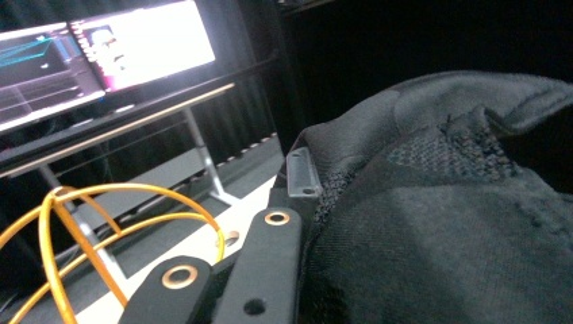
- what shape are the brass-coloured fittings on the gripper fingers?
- round, like rings
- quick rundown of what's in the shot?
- Gripper fingers, a bunched-up piece of cloth, yellow-orange loops, a desk and lit screens.
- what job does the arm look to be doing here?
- handling dark cloth
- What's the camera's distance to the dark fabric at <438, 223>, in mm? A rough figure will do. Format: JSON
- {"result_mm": 72}
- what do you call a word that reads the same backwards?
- a palindrome
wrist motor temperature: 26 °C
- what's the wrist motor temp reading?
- 26 °C
